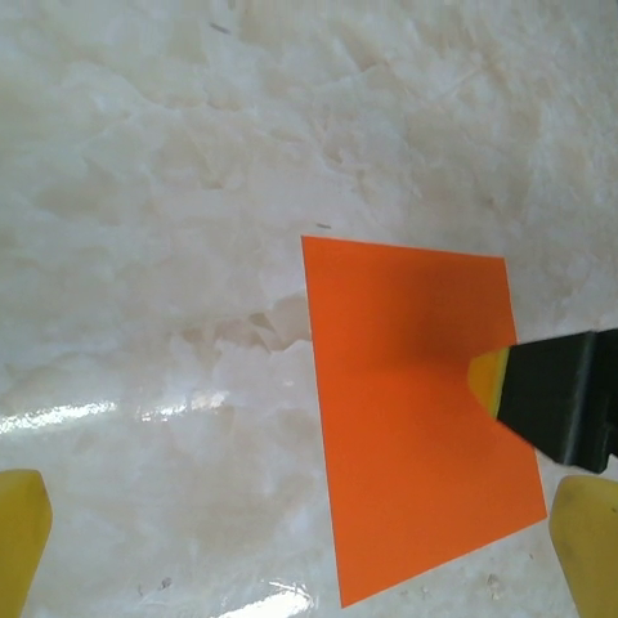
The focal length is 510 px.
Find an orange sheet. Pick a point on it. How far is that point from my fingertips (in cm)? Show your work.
Where the fingertips would meet: at (301, 498), depth ≈ 9.4 cm
Orange sheet: at (429, 479), depth ≈ 29.7 cm
Ahead = object depth - fingertip depth = 29.7 - 9.4 = 20.3 cm
Right of the fingertips ≈ 7.7 cm
Down from the fingertips ≈ 6.3 cm
Distance = √(ahead² + right² + down²) = √(20.3² + 7.7² + 6.3²) = 22.6 cm
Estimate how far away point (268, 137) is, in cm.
27.3
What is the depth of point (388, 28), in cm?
35.2
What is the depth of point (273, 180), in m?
0.269
